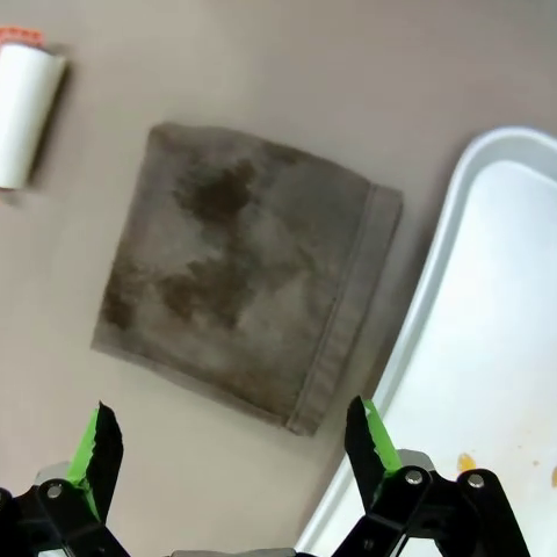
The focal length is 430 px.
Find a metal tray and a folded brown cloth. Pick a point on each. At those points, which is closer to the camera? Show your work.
Metal tray: pixel (494, 347), depth ≈ 22.0 cm
Folded brown cloth: pixel (239, 273), depth ≈ 25.6 cm
Depths: 22.0 < 25.6
Closer to the camera: metal tray
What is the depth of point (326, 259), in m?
0.239
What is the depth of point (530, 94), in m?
0.200
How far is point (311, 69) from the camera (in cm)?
24.3
